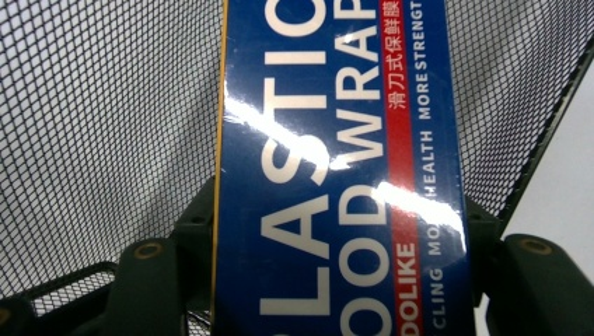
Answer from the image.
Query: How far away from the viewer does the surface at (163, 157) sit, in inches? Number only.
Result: 7.8
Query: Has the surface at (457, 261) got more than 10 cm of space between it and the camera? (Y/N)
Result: N
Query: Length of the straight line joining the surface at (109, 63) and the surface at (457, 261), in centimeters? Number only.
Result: 23.1
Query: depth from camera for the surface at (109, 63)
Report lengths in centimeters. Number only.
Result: 20.4
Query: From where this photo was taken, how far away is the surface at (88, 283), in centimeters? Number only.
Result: 18.9
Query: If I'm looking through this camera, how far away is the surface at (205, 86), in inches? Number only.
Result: 7.7
